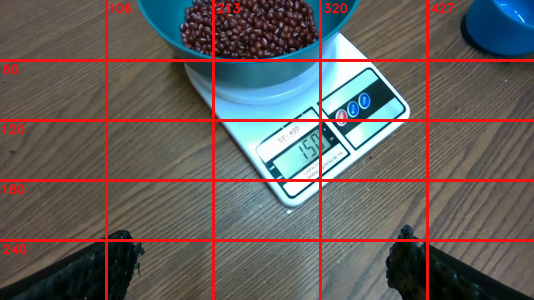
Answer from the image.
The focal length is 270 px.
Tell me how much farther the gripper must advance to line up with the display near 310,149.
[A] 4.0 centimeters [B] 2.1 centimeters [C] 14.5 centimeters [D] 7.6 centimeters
C
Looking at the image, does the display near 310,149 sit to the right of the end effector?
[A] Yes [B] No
A
